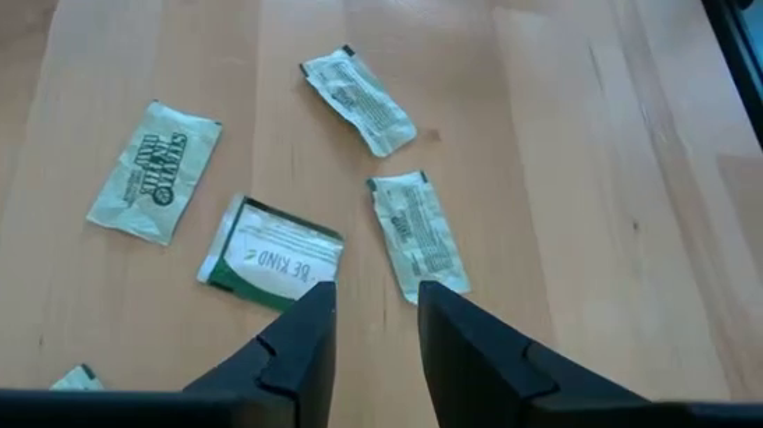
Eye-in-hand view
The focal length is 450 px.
**Question:** Suppose each object is pasted where the other one was. Is the green packet located at x=275, y=253 now to the right or left of the green-and-white packet located at x=420, y=243?
A. left
B. right
**Answer:** B

**Question:** Suppose someone rolled the green-and-white packet located at x=420, y=243 directly at the green packet located at x=275, y=253. Would it head toward the right or left of the photo?
A. left
B. right
**Answer:** A

